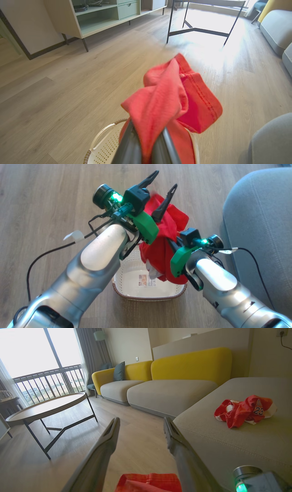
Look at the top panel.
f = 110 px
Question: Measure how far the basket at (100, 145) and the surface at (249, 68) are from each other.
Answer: Estimated: 126.0 cm.

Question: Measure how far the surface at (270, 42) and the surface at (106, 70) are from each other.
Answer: Estimated: 194.0 cm.

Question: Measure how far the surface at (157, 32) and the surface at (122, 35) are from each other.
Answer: Estimated: 48.8 cm.

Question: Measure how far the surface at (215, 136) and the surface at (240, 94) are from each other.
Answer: Estimated: 40.7 cm.

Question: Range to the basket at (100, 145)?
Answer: About 40.4 cm from the camera.

